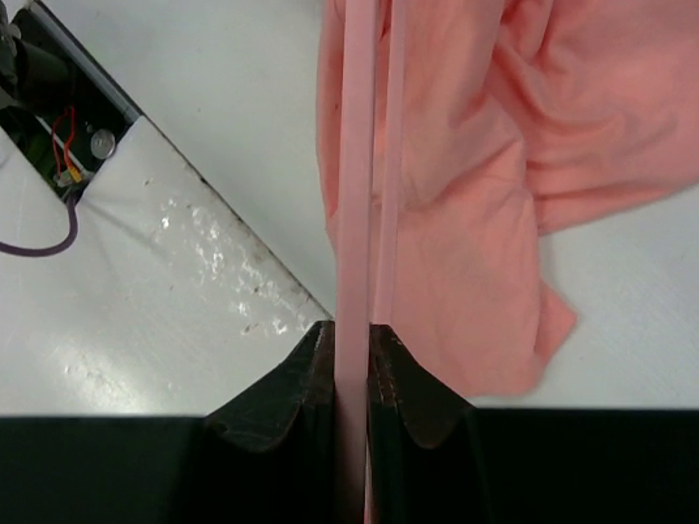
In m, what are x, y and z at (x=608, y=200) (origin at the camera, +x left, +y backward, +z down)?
(-0.187, -0.368, -0.045)

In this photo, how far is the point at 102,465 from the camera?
0.031 meters

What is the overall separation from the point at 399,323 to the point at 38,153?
42.5cm

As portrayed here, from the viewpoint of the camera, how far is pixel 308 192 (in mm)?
449

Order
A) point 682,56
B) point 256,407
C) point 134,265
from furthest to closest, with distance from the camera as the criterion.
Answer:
point 134,265 > point 682,56 > point 256,407

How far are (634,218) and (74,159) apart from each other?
1.702ft

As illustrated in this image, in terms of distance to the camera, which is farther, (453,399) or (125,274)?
(125,274)

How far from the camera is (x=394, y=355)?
0.360ft

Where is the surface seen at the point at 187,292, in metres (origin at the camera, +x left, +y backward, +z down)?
(0.153, -0.485, 0.029)

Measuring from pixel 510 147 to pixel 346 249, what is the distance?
0.283 metres

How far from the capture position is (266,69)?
0.462 m

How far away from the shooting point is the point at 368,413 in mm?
100

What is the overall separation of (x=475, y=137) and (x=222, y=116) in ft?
0.789

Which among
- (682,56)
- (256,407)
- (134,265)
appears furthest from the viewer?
(134,265)

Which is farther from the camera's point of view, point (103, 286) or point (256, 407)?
point (103, 286)

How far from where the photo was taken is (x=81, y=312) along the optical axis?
0.524 m

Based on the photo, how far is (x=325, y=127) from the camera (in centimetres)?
41.6

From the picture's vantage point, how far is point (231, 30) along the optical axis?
0.473m

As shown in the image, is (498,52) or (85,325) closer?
(498,52)

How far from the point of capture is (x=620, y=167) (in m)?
0.367

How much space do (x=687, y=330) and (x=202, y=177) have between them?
0.418 metres

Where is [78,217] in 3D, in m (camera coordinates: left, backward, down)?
(0.279, -0.526, -0.046)

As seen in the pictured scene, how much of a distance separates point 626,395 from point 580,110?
0.687 ft
